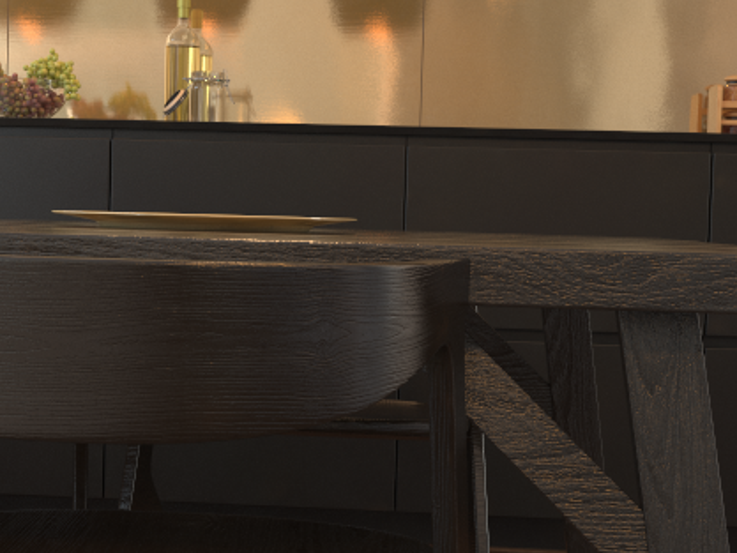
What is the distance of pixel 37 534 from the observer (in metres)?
1.38

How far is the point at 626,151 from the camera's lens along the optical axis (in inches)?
129

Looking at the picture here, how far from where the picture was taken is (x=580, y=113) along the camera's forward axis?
3.97 metres

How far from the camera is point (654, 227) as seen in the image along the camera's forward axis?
10.8 ft

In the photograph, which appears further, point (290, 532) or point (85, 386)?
point (290, 532)

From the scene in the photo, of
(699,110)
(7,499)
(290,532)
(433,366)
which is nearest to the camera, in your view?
(433,366)

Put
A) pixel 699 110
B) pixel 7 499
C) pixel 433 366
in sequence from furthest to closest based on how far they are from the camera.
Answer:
1. pixel 699 110
2. pixel 7 499
3. pixel 433 366

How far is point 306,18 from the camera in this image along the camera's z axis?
3.99m

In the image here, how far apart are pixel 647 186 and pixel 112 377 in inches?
95.8

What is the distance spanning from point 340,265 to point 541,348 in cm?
234

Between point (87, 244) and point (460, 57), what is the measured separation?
2819 mm

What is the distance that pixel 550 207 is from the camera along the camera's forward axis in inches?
129

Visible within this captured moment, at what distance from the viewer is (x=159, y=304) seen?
0.96 meters

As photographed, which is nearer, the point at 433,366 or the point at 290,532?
the point at 433,366

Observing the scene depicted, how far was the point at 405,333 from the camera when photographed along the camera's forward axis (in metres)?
1.05

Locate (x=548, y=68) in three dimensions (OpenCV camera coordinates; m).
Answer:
(0.45, -0.52, 3.97)

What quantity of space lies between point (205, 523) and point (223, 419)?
18.9 inches

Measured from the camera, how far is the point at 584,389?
7.35 feet

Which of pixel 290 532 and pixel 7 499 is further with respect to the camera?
pixel 7 499

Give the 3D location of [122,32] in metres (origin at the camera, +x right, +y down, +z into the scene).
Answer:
(-0.63, -0.63, 4.00)

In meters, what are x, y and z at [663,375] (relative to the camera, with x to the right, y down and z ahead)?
(0.24, 0.08, 1.30)

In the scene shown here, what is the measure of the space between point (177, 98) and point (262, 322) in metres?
2.77

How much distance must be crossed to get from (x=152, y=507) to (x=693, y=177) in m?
1.43
